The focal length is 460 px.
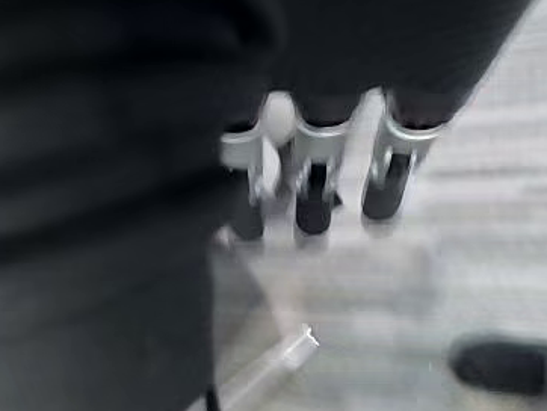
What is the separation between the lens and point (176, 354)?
6.2 cm

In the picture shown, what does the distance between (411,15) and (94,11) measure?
40 millimetres

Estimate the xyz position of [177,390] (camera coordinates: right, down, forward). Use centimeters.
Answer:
(-1.4, 2.6, 6.3)

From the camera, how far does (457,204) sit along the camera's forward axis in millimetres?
579

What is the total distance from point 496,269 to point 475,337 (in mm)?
85

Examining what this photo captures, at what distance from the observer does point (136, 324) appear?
57mm

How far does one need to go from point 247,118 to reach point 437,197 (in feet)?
1.874

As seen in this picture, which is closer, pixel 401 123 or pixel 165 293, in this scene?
pixel 165 293

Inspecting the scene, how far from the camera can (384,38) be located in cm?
6.7

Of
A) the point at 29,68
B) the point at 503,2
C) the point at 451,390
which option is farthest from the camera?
the point at 451,390

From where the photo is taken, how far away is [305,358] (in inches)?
23.41

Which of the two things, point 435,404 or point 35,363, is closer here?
point 35,363

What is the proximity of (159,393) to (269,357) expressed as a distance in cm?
56.9

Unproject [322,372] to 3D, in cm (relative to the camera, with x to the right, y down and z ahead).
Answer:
(6.4, 21.9, 57.9)

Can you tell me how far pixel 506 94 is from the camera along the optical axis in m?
0.600

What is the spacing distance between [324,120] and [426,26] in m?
0.056

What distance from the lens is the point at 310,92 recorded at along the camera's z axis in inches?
3.10

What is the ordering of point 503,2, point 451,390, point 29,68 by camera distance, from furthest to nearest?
point 451,390 > point 503,2 > point 29,68

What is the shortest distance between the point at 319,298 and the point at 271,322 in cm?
7.9

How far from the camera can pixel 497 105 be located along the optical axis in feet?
1.968

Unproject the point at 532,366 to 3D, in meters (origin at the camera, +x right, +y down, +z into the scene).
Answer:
(0.282, 0.175, 0.479)

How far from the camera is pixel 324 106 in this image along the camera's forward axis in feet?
0.340

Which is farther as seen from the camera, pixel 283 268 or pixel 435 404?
pixel 283 268
